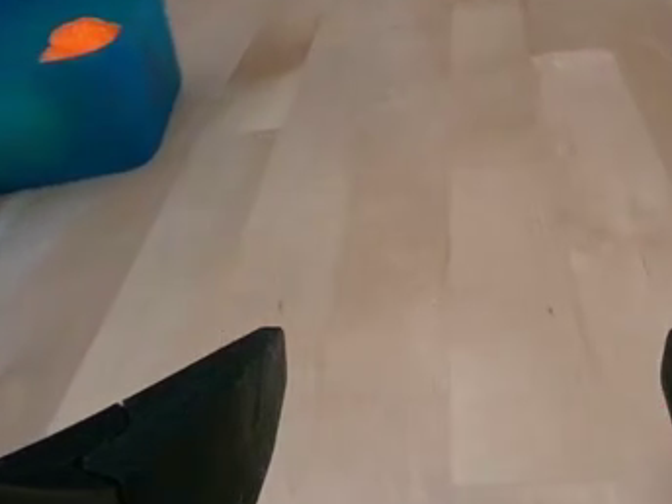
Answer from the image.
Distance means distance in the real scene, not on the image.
Euclidean distance pixel [563, 124] to pixel [92, 217]: 23.6 cm
closer to camera (pixel [473, 501] vs pixel [198, 81]): Pixel [473, 501]
spatial distance pixel [487, 397] to pixel [395, 424]: 3.1 cm
Euclidean pixel [473, 501]–pixel [379, 151]: 18.6 cm
pixel [379, 151] z distance from camera: 31.7 cm
